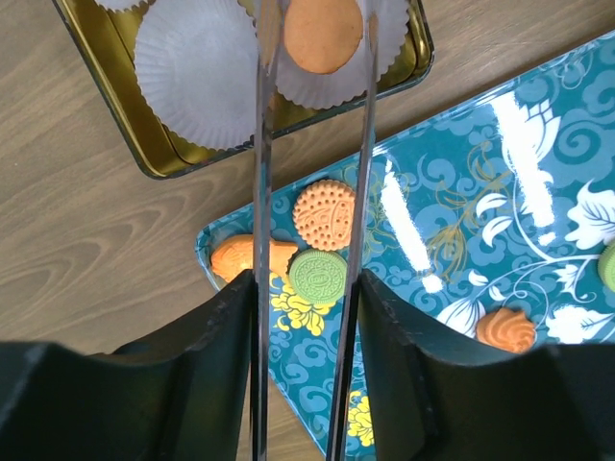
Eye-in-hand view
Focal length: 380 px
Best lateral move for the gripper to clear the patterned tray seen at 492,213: left.
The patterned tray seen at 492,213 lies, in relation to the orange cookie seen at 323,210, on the right side of it in the image.
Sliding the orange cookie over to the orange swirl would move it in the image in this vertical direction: down.
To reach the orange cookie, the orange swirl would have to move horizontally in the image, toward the left.
